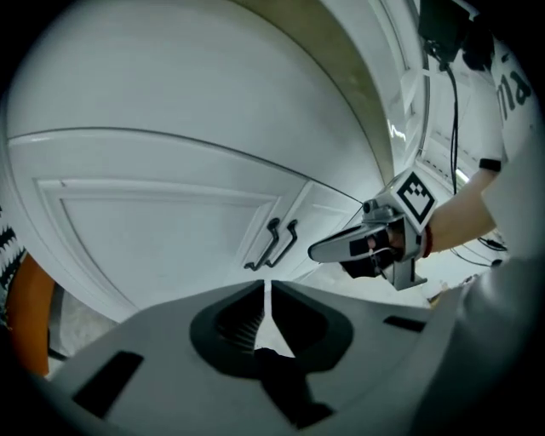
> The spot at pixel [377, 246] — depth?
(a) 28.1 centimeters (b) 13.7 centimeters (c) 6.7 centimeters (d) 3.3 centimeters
(b) 13.7 centimeters
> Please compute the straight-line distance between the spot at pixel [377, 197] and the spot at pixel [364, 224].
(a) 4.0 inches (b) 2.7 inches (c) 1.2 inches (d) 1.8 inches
(d) 1.8 inches
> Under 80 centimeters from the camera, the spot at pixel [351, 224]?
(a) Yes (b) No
(a) Yes
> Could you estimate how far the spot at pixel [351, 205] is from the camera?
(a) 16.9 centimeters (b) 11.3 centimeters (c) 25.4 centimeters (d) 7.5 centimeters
(c) 25.4 centimeters
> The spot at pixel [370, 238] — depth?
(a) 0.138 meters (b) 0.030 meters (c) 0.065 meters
(a) 0.138 meters
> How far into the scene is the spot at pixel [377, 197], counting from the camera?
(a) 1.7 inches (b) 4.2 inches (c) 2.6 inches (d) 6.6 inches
(d) 6.6 inches
